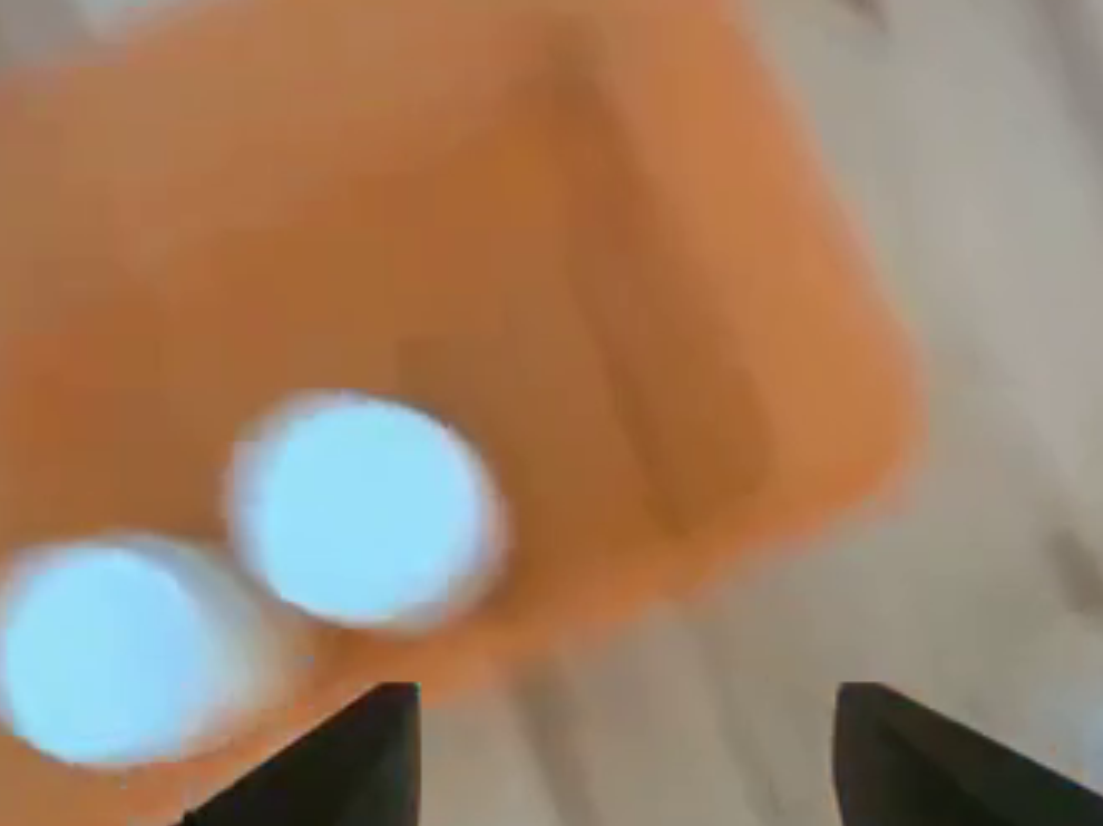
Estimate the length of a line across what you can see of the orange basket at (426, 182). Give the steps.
True span ~ 17.0 cm
Edge pixels: (146, 24), (445, 686)
Span in pixels = sqrt((445 - 146)**2 + (686 - 24)**2) = 726 px
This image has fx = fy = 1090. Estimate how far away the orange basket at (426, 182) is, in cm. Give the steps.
Depth = focal length * true span / span in pixels = 1090 * 17.0 / 726 = 25.5 cm
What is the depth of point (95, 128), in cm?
25.3
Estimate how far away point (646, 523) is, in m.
0.24
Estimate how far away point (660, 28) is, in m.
0.25
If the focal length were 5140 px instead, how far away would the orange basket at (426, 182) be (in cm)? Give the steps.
Depth = focal length * true span / span in pixels = 5140 * 17.0 / 726 = 120.4 cm
